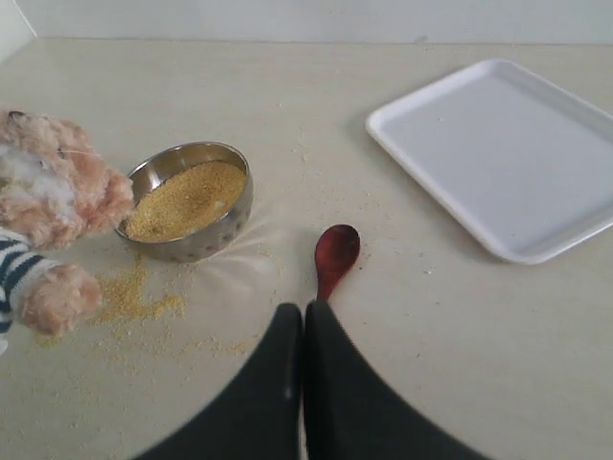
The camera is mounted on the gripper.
(1) Check the length of the spoon at pixel (337, 249). (Unit: metres) Number only.
Solution: 0.059
(2) How wide should I open the fingers to get around the spoon at pixel (337, 249) in metres? Number only.
Solution: 0.037
(3) Please tell me the depth of the spoon at pixel (337, 249) as seen from the camera. (Unit: metres) Number only.
Solution: 0.426
